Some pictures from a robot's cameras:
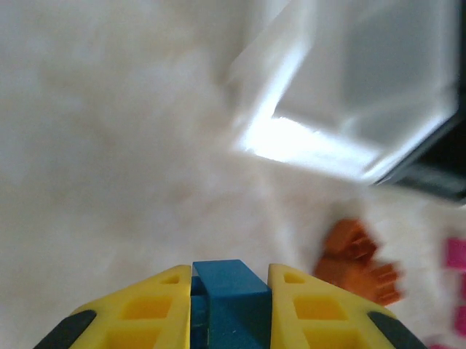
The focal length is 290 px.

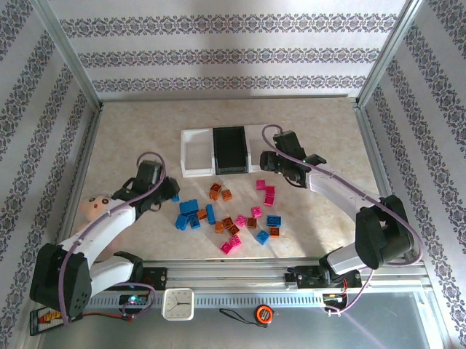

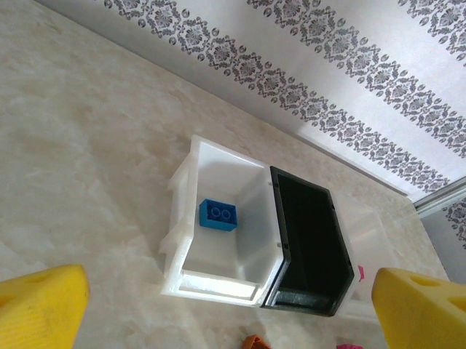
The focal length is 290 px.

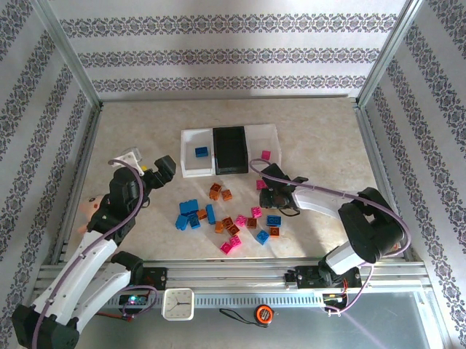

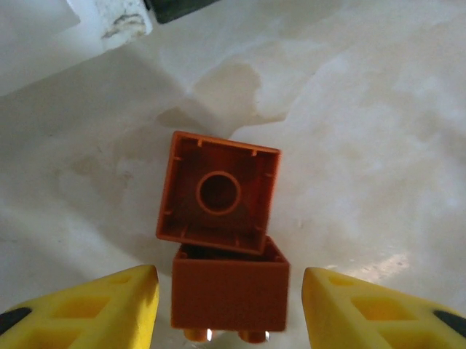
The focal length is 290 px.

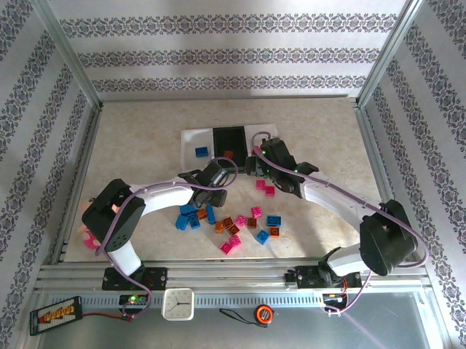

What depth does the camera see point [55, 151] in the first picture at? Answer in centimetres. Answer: 15.4 centimeters.
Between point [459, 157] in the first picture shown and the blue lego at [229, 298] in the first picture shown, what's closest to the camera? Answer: The blue lego at [229, 298] in the first picture shown.
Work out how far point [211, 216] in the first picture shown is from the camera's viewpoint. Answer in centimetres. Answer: 18.9 centimeters.
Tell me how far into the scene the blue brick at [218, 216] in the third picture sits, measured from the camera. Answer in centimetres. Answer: 37.8 centimeters.
